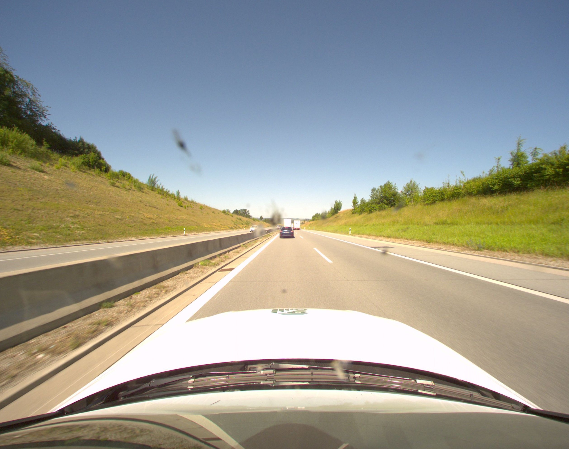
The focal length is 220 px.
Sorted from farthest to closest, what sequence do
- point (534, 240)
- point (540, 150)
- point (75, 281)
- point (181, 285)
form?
point (540, 150)
point (534, 240)
point (181, 285)
point (75, 281)

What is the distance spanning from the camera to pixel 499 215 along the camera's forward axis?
14094 mm

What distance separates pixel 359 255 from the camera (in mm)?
10834

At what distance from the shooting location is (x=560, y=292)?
476 cm

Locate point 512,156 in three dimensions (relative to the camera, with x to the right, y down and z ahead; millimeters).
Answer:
(20250, -5961, 19306)

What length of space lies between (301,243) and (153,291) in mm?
14544

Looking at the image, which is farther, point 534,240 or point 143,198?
point 143,198

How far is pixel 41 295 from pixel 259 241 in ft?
61.7

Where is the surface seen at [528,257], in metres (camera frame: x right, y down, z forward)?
(10.52, 1.41, 9.35)

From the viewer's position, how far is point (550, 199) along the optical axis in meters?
12.9

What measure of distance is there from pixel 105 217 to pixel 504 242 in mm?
37240

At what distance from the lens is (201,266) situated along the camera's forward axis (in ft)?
26.2

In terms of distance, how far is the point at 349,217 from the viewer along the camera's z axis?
205 feet

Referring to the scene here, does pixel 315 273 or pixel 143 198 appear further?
pixel 143 198

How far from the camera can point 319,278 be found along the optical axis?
627cm

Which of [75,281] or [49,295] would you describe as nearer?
[49,295]

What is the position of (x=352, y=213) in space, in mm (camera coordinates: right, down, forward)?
(22436, -3524, 71585)

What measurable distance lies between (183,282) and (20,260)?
30.7ft

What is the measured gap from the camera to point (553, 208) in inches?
469

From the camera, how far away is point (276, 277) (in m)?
6.43

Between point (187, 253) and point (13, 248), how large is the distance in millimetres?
14819

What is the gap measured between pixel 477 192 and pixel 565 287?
71.0 feet

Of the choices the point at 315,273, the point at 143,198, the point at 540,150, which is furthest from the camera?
the point at 143,198
